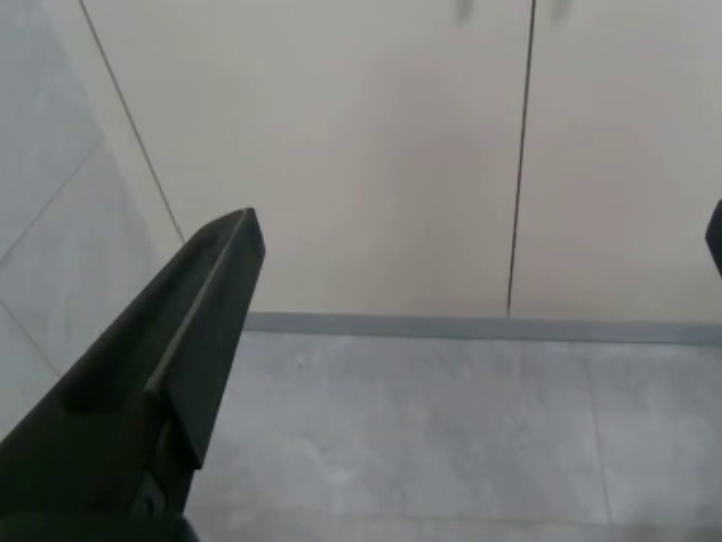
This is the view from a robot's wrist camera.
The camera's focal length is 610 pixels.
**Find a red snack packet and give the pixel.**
Not visible

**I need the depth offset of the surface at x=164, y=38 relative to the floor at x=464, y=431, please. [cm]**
-22.8 cm

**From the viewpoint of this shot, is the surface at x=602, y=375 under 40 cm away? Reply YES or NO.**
NO

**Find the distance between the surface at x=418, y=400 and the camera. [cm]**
83.6 cm

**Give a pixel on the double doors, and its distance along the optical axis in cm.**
x=520, y=97, 54.5 cm

